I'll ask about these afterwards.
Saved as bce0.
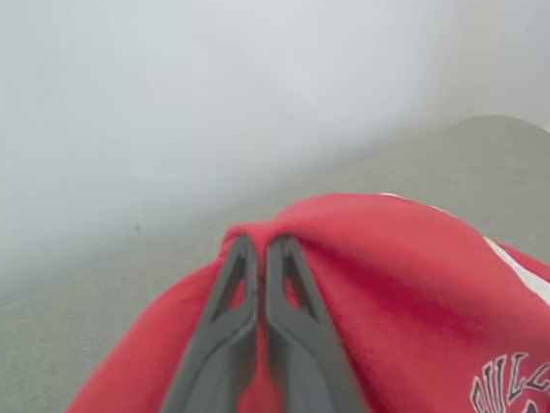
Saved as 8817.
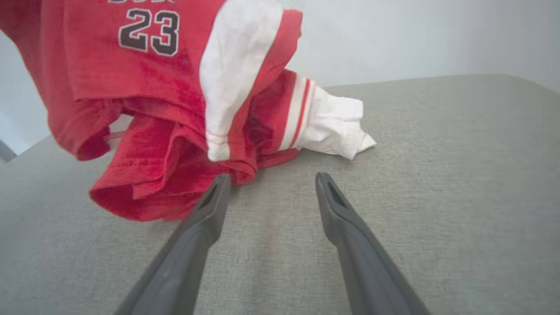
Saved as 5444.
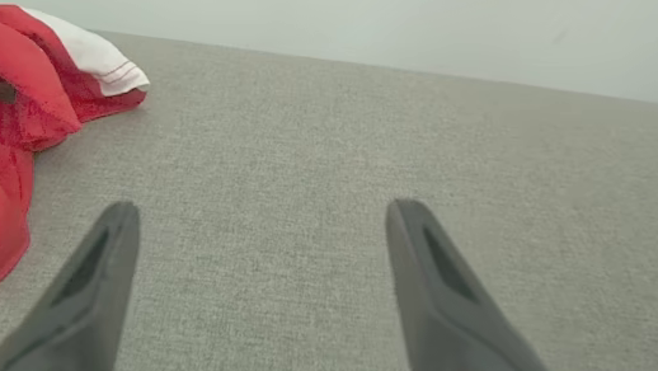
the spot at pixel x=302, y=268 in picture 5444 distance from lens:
27.7 cm.
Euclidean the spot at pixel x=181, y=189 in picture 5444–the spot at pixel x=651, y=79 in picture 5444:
59.3 cm.
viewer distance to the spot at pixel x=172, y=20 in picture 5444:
66.6 cm.
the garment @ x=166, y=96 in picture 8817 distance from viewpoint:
14.7 cm.
